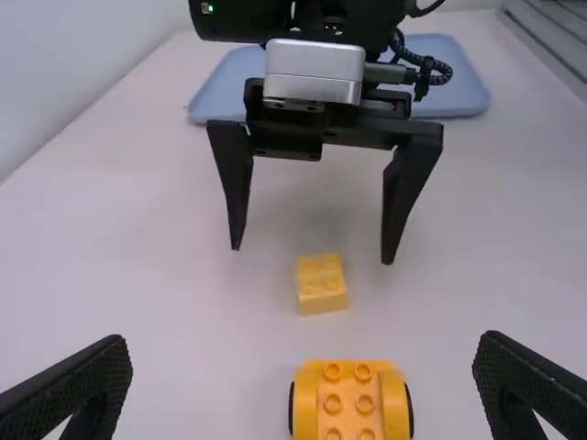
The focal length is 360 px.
* **more remote of the spot at pixel [386, 333] and the spot at pixel [519, 90]:** the spot at pixel [519, 90]
* **sensor-to-spot at pixel [181, 390] distance:** 8.5 inches
* **range the spot at pixel [412, 19] to the spot at pixel [304, 282]:** 27.6 inches
* **real distance the spot at pixel [181, 390] to the spot at pixel [519, 90]:** 20.3 inches
* **the spot at pixel [113, 225] depth (from camera):** 13.2 inches
